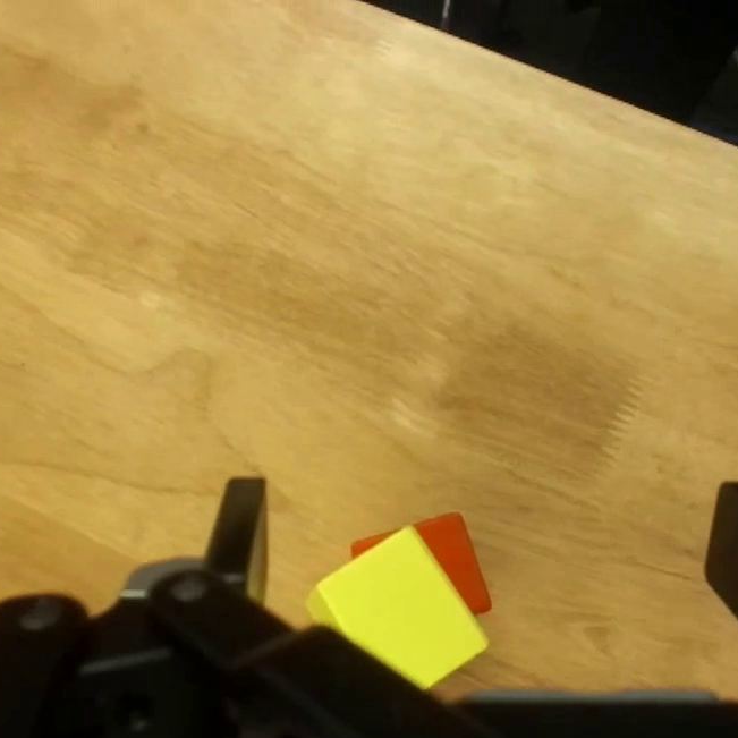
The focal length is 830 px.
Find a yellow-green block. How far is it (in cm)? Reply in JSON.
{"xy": [387, 599], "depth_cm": 19.5}
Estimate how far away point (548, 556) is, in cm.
25.9
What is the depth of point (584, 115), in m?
0.304
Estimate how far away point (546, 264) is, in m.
0.287
